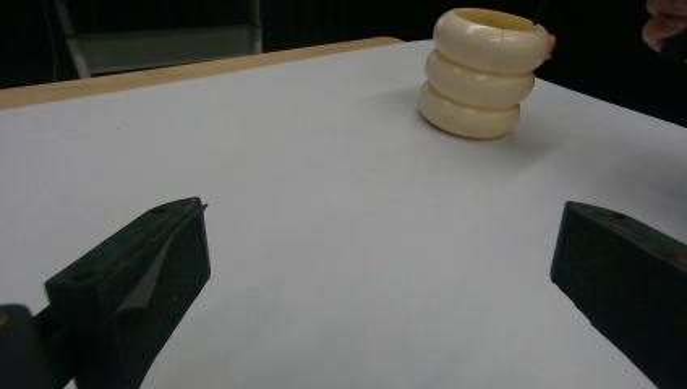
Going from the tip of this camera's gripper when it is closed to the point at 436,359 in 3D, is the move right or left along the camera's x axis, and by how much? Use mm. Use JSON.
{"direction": "right", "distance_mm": 34}

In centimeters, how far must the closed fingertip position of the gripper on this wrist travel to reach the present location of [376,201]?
13.9

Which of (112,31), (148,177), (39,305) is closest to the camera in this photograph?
(39,305)

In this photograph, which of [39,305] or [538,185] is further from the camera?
[538,185]

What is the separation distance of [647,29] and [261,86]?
34.4 centimetres

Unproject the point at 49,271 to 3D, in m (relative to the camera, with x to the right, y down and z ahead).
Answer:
(-0.146, 0.039, 0.174)

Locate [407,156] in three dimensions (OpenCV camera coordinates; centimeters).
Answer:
(5.6, -3.3, 30.4)

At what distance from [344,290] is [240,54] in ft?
5.844

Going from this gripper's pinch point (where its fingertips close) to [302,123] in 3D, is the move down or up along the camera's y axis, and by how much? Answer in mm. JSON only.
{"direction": "up", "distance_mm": 72}

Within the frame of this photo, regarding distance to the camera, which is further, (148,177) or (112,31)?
(112,31)

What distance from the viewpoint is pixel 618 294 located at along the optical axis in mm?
68

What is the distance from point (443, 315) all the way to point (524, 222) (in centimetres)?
11.3

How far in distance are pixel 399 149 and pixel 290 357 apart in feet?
0.672

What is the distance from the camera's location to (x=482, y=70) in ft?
0.971

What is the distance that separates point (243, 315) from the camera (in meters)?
0.169

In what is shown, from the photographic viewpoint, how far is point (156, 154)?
263 mm

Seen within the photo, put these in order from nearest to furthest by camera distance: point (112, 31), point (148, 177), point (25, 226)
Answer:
point (25, 226) < point (148, 177) < point (112, 31)

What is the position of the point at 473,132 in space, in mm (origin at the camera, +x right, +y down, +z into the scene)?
(123, -58, 327)

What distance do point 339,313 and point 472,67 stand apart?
23.6 cm

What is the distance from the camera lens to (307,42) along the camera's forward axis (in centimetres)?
205.0

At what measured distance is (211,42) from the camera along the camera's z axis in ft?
5.316

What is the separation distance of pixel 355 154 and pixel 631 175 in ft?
0.849

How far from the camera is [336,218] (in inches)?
9.14

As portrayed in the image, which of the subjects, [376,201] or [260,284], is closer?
[260,284]

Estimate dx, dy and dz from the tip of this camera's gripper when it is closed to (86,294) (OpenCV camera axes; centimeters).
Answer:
(-5.1, 0.9, -5.8)

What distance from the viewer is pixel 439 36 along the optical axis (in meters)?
0.306

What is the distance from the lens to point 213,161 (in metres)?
0.266
